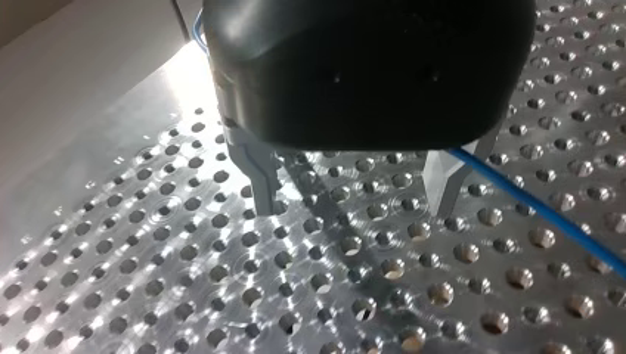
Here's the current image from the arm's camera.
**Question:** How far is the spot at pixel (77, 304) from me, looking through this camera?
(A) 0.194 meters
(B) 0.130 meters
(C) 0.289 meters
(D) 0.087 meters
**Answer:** (A)

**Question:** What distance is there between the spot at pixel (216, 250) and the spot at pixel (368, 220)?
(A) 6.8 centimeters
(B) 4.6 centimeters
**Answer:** (A)

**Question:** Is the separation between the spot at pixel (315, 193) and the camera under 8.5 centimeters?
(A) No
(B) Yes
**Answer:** (A)

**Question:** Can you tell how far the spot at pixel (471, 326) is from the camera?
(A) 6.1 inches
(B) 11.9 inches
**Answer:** (A)

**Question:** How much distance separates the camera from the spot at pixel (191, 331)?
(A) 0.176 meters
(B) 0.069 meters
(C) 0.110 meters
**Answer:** (A)

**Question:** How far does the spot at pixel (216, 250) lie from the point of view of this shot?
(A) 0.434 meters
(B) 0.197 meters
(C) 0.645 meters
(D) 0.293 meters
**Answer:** (B)

